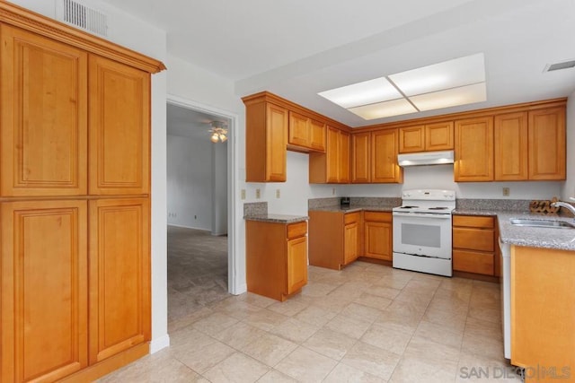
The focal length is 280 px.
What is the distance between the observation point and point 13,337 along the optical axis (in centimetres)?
145

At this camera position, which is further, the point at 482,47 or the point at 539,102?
the point at 539,102

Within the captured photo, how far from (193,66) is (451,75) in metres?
2.53

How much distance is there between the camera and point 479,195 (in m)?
4.10

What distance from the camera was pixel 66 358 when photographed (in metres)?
1.65

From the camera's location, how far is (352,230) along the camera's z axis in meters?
4.29

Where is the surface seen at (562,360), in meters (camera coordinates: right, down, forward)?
(1.65, 1.01, 1.68)

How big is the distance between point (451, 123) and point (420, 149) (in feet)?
1.72

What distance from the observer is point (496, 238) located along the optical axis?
11.3 ft

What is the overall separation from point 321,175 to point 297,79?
187cm

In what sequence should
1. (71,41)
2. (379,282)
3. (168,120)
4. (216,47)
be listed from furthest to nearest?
(168,120) → (379,282) → (216,47) → (71,41)

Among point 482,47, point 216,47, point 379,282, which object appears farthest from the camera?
point 379,282

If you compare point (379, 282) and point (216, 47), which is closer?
point (216, 47)

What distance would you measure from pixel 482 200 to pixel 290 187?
280cm

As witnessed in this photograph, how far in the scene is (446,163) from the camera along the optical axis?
4.16 meters

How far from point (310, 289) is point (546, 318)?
2.13m

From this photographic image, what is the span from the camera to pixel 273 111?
10.6 feet

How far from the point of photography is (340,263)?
13.4 feet

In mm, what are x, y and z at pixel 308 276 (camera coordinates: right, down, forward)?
(289, 1167, 3818)

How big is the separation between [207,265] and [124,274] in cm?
257

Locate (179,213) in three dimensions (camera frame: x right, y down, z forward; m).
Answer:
(-3.42, 0.68, 8.82)

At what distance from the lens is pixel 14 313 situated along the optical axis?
4.77 ft

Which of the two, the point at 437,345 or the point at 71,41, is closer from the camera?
the point at 71,41
